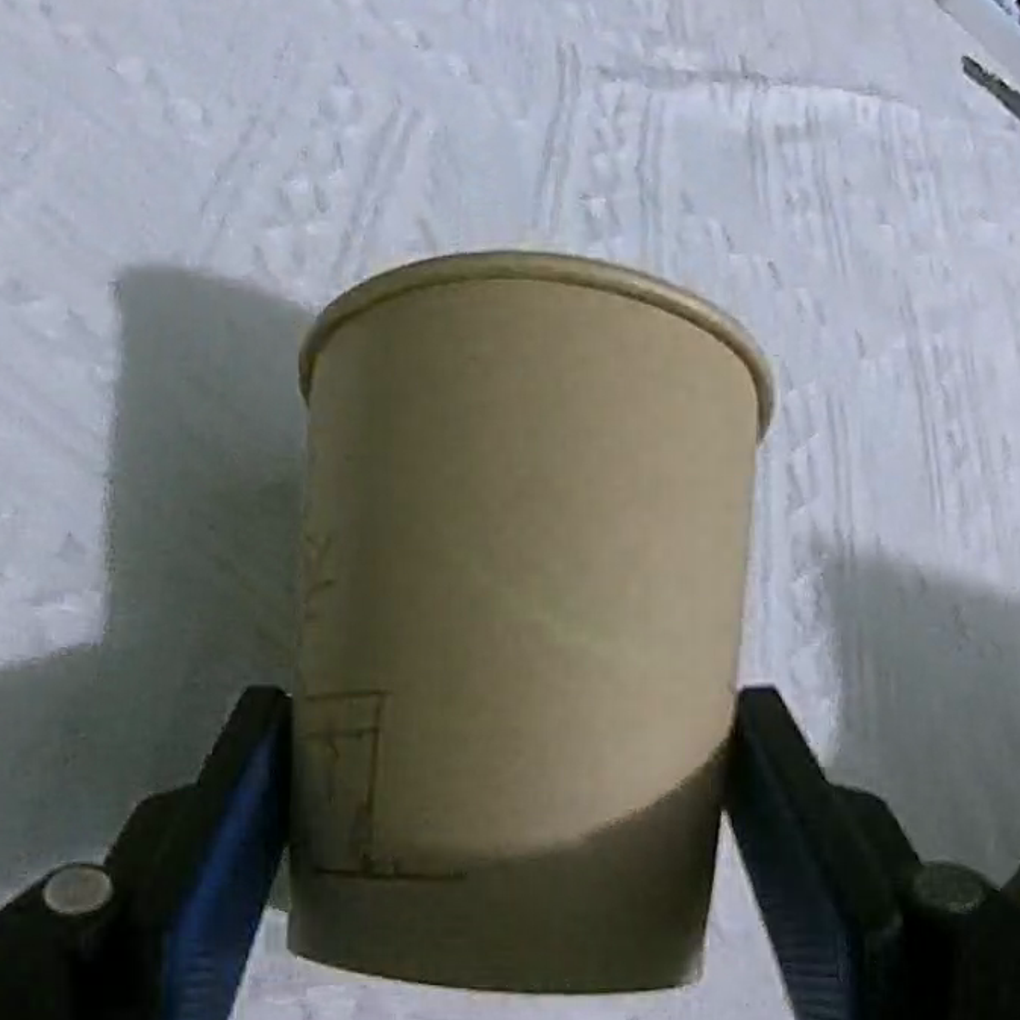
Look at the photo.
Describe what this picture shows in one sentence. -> A gripper with two dark fingers holds a plain brown paper cup with some dark line markings on it, in front of a whitish, textured surface.
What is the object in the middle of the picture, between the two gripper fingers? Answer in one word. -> Cup
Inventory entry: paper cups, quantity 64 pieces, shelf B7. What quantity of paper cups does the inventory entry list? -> 64 pieces
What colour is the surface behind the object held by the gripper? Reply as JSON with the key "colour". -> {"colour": "white"}
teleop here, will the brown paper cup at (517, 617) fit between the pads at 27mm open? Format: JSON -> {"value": false}
